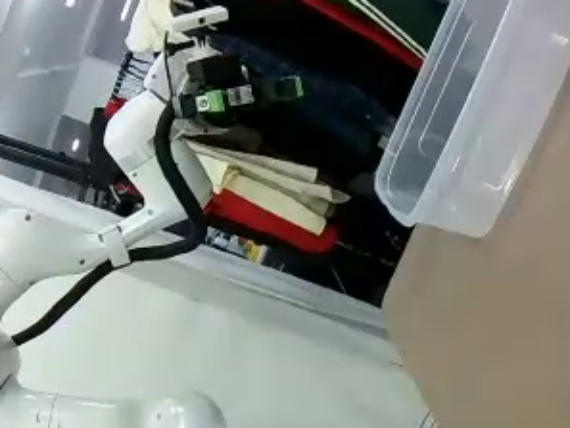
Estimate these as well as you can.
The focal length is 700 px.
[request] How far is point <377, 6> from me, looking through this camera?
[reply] ~1.78 m
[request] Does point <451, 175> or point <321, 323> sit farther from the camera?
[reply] point <321, 323>
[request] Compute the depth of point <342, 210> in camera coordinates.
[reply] ~2.16 m
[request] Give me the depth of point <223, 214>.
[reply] ~2.14 m
